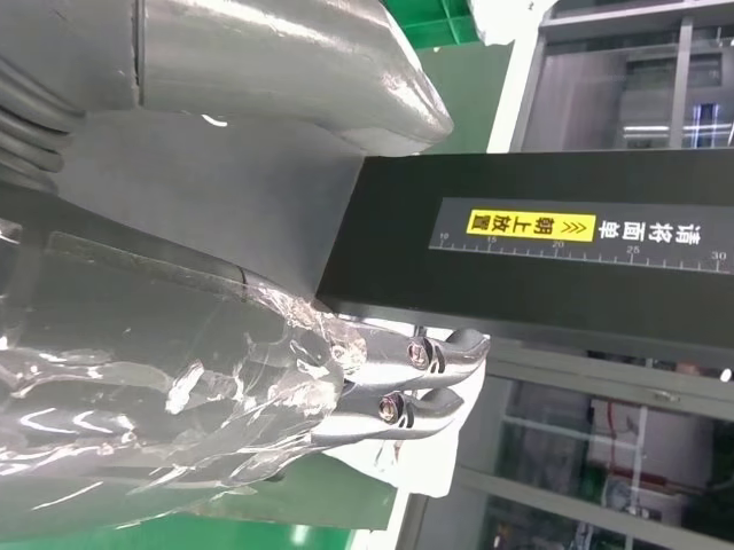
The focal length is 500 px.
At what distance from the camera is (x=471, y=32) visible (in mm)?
508

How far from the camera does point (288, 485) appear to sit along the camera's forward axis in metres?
0.48

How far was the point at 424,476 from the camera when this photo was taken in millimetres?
539

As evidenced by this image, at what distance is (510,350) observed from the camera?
2101mm

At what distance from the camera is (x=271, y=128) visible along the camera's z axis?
0.37 m
